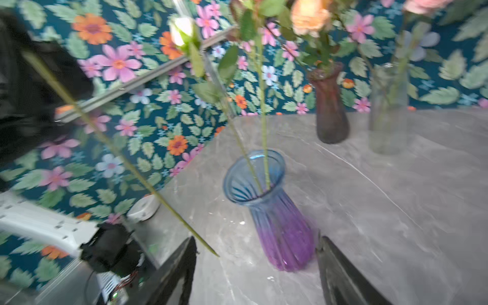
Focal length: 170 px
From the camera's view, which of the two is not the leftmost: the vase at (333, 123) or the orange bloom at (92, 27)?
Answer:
the vase
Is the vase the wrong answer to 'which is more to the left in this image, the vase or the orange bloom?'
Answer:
yes
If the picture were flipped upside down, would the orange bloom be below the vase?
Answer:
yes
